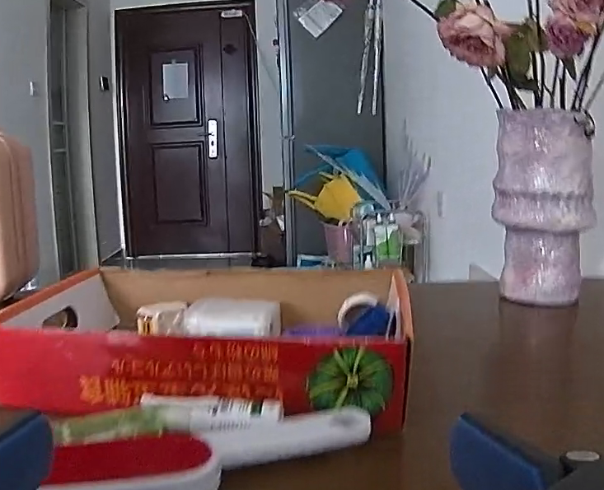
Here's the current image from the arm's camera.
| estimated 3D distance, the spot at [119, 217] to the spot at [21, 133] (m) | 1.9 |
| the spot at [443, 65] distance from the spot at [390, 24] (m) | 1.1 |
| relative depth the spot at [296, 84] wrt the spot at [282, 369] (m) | 2.9 |
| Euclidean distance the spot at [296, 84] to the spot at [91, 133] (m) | 1.9 |
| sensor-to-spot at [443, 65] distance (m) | 2.0 |
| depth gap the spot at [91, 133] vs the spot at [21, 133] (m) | 1.2 |
